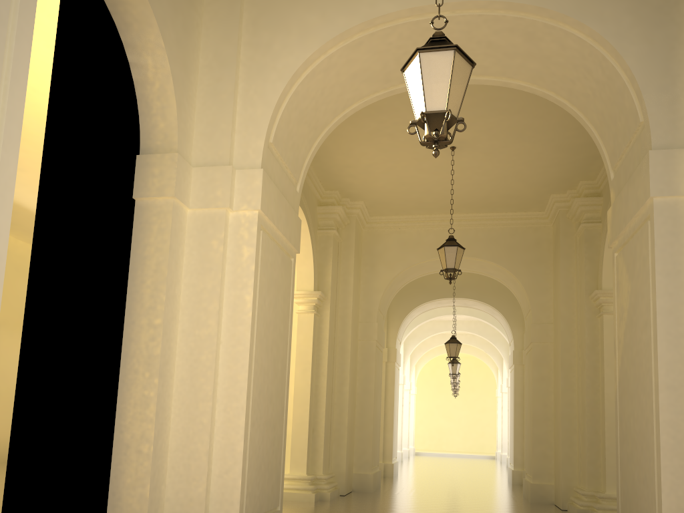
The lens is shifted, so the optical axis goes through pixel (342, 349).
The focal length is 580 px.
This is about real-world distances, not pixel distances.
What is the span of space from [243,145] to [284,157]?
664 mm

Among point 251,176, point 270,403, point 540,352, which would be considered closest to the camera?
point 251,176

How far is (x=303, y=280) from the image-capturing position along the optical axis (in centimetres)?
1224

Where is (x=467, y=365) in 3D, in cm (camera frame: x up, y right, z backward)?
(-108, 856, -3976)

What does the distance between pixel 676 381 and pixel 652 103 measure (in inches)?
97.2

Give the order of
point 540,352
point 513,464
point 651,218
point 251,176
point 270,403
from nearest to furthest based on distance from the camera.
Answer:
point 651,218
point 251,176
point 270,403
point 540,352
point 513,464

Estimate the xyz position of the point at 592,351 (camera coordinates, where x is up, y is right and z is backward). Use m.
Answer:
(-0.04, 4.87, -11.38)

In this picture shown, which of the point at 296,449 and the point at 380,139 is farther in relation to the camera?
the point at 296,449

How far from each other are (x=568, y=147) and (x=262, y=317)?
7.39 meters

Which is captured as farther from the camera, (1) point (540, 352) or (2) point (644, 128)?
(1) point (540, 352)

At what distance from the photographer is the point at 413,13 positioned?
5834mm

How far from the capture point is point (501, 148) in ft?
34.7

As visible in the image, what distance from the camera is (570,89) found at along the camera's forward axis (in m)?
6.36

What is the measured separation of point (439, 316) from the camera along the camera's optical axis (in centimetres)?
2373

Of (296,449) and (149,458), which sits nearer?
(149,458)

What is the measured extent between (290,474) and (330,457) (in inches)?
45.8

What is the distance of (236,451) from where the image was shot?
5493 millimetres

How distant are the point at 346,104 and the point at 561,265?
7246 millimetres

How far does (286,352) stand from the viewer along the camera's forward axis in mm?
6793

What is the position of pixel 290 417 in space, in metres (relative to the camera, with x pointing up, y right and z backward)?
(-1.42, -1.08, -12.37)

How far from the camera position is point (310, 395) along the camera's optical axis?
12.0 metres

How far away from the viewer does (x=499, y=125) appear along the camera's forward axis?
386 inches

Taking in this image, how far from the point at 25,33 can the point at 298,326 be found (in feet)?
31.6
